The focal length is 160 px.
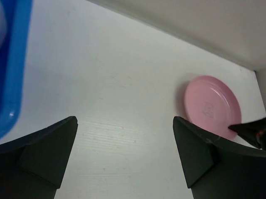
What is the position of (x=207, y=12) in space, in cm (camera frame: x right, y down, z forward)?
(22.8, -26.4, 49.7)

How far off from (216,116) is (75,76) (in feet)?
1.368

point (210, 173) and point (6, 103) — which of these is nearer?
point (210, 173)

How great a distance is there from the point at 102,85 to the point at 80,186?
0.210m

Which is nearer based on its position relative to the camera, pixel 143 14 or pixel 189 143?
pixel 189 143

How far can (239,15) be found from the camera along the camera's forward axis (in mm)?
502

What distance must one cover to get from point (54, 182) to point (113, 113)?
0.845ft

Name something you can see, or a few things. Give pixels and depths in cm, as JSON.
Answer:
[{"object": "pink plate", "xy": [210, 103], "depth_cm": 50.5}]

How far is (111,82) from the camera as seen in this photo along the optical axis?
0.387m

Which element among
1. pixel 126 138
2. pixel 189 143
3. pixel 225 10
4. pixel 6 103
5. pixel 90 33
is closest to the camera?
pixel 189 143

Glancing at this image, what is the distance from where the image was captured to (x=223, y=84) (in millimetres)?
536

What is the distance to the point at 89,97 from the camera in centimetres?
35.1

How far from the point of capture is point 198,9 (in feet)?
1.594

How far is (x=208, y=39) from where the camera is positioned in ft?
1.972

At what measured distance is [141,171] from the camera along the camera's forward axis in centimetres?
34.9

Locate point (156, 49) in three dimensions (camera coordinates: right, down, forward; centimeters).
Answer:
(7.1, -15.1, 49.3)

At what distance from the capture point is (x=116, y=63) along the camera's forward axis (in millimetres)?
412

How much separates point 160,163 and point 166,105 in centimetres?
15.1
